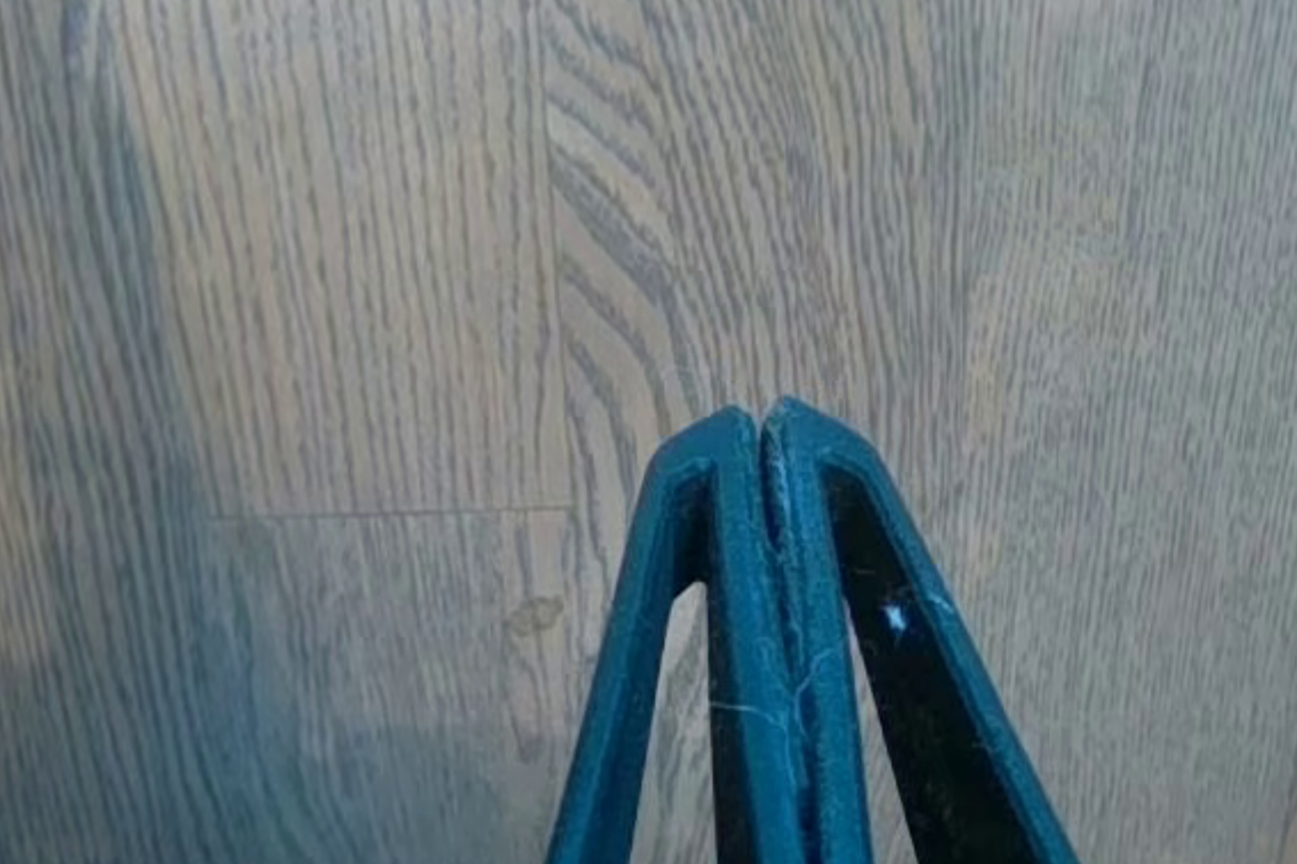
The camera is 44.4 cm above the floor.
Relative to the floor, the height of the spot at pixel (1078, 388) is 0.0 cm.
